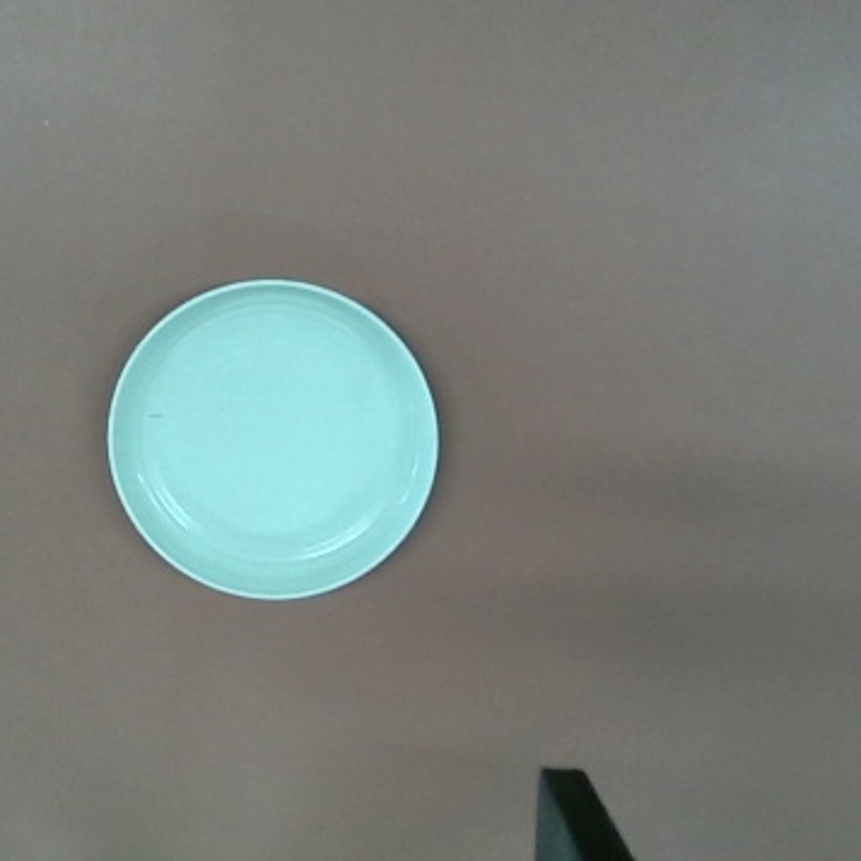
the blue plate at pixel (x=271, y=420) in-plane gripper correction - left: 2 centimeters, up: 3 centimeters
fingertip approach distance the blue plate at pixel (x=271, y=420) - 42 centimeters
